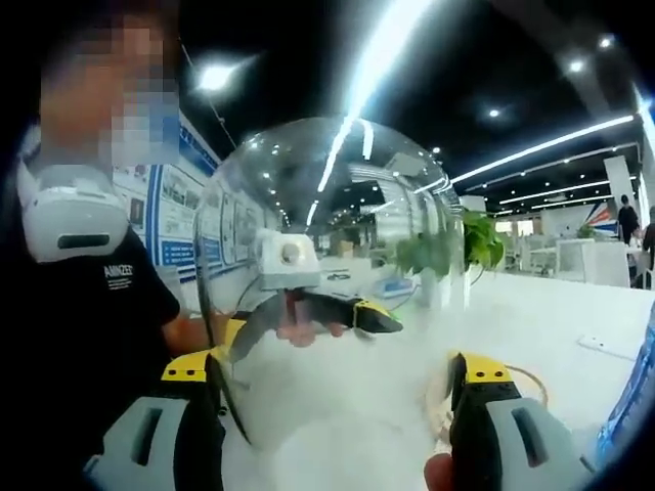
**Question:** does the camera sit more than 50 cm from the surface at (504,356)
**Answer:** No

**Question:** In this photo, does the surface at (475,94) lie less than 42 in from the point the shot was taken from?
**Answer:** No

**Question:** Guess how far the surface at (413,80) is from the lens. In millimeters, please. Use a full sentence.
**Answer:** In this image, the depth of the surface at (413,80) is roughly 1759 mm.

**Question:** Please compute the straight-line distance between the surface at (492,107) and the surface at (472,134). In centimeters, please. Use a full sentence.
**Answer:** Measured in 3D, the distance from the surface at (492,107) to the surface at (472,134) is 69.5 cm.

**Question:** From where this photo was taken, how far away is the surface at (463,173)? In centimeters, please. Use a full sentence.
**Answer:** From the lens, the surface at (463,173) is about 369.9 cm away.

